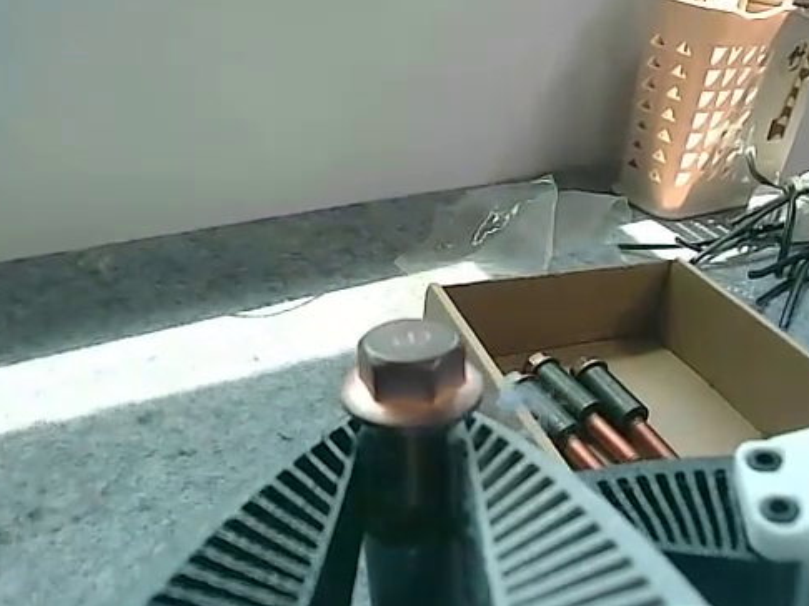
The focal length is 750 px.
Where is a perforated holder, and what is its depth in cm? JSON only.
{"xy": [726, 55], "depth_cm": 56.8}
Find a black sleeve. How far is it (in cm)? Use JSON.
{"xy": [405, 536], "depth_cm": 11.6}
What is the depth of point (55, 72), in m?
0.425
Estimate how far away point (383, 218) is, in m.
0.552
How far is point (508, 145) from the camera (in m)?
0.637
